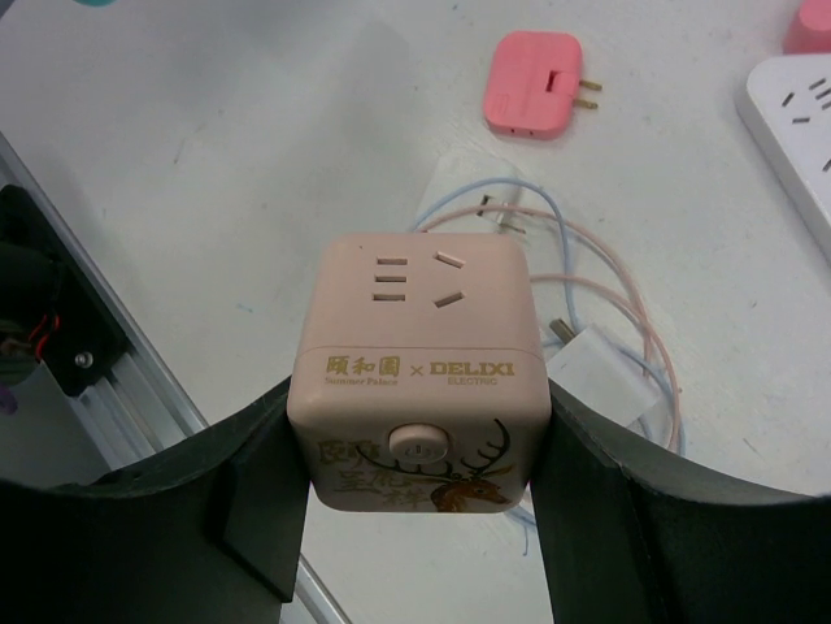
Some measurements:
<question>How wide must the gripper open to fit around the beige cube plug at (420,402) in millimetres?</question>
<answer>53 millimetres</answer>
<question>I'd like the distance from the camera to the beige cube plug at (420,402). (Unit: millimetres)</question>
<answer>101 millimetres</answer>
